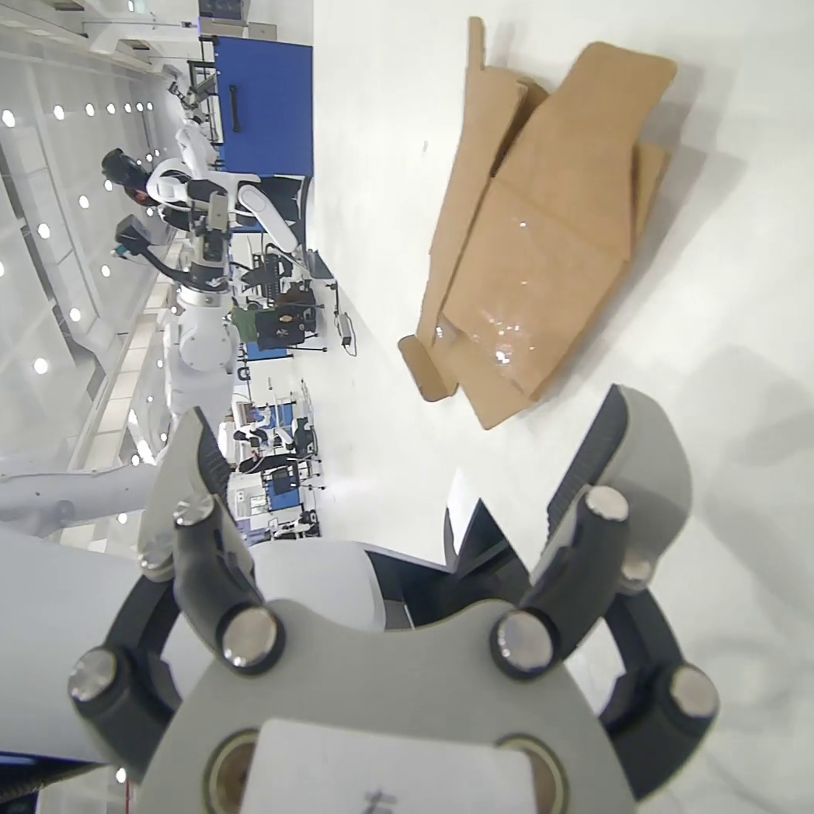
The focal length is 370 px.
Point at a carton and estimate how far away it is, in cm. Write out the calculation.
Pixel: (542, 225)
Opposite edges: (496, 425), (574, 61)
Span in pixels = √((574 - 496)² + (425 - 61)²) = 372 px
True span ≈ 16.1 cm
Depth = focal length · true span / span in pixels = 370 · 16.1 / 372 = 16.0 cm
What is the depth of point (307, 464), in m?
5.603
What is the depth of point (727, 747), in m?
0.123
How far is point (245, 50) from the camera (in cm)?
113.6
